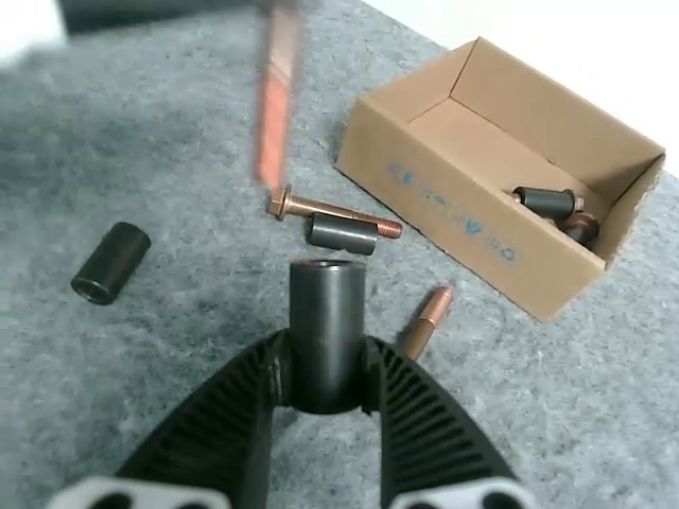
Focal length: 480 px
For the spare bolt at (x=318, y=208) versus the point at (x=529, y=466), the deeper object is the spare bolt at (x=318, y=208).
The depth of the sleeve at (x=326, y=301) is four inches.
From where the picture was taken, the point at (x=168, y=472) is about three inches away.
The point at (x=506, y=65) has a depth from the camera of thirteen inches.
The distance from the camera to the point at (x=210, y=105) is twelve inches.
From where the picture was taken, the point at (x=282, y=287) is about nine inches away.
Given the point at (x=169, y=190) and the point at (x=491, y=177), the farther one from the lens is the point at (x=491, y=177).
